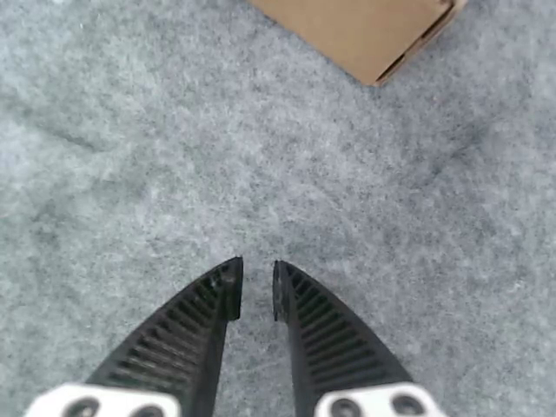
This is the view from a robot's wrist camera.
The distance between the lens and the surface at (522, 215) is 15.6 centimeters.
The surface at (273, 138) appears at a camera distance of 14.7 centimeters.
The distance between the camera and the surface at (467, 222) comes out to 15.3 centimeters.
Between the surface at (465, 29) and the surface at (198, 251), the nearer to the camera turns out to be the surface at (198, 251).
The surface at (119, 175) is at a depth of 13.8 centimeters.
